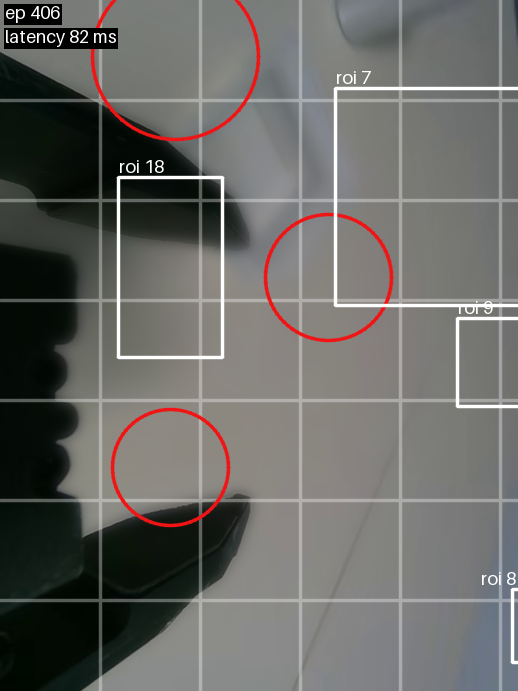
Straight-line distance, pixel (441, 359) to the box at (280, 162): 338mm.
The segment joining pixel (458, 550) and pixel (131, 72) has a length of 688mm.
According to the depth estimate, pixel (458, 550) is 607mm from the camera.
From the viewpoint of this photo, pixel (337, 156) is 337mm away.
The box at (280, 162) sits 290mm from the camera.
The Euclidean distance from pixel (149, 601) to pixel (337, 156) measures 334mm.
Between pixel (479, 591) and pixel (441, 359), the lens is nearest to pixel (441, 359).
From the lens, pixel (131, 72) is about 209mm away.
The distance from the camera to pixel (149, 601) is 78mm.
